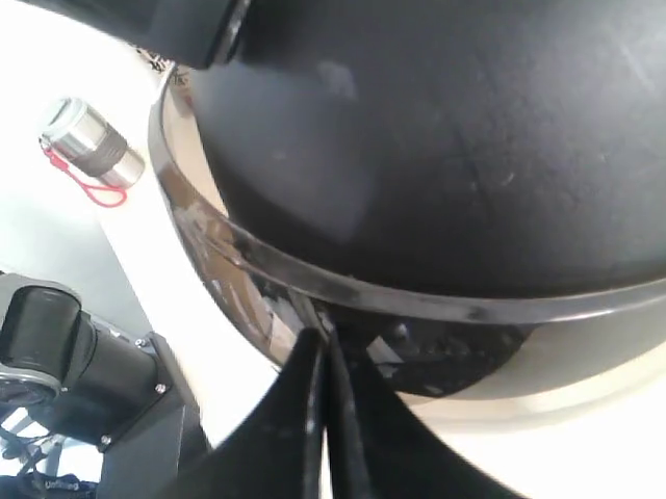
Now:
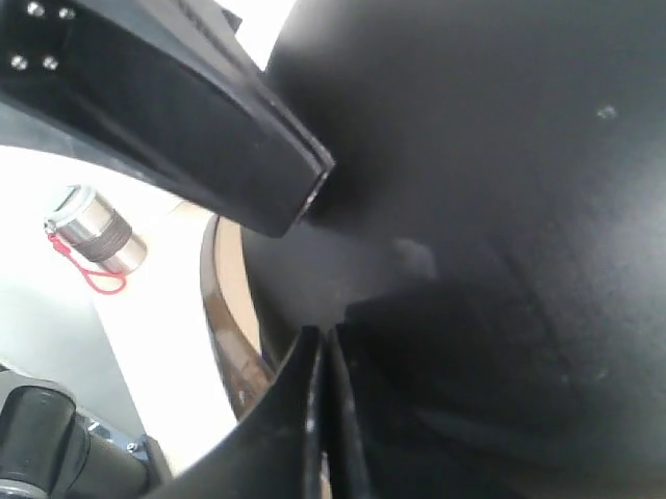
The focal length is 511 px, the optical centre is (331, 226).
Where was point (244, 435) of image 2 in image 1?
on the gripper
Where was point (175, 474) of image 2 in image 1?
[184, 370]
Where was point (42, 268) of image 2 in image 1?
[43, 184]
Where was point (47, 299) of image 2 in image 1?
[51, 215]
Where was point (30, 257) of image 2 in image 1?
[30, 173]
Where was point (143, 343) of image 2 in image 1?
[146, 252]
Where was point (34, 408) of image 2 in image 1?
[40, 305]
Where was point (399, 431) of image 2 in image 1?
on the gripper
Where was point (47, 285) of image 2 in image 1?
[50, 200]
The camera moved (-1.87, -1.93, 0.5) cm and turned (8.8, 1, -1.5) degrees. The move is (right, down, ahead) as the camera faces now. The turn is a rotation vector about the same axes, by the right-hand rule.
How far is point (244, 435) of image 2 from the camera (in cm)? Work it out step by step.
Same point in image 1: it moves with the camera, so can't triangulate
Depth ~ 7.5 cm
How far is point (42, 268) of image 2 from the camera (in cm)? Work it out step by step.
Same point in image 1: (43, 184)
Lens distortion: small
With the camera's turn undone = (43, 184) rotated by (-8.8, -1, 1.5) degrees = (32, 255)
Shift in y = 255 - 268 = -13 px
Pixels from centre = 255 - 226 = 29 px
Depth = (focal length * move down - pixels from centre * move ahead) / shift = (511 * (-1.93) - 29 * 0.5) / (-13) = (-986.23 - 14.5) / (-13) = -1000.73 / (-13) = 77.0 cm
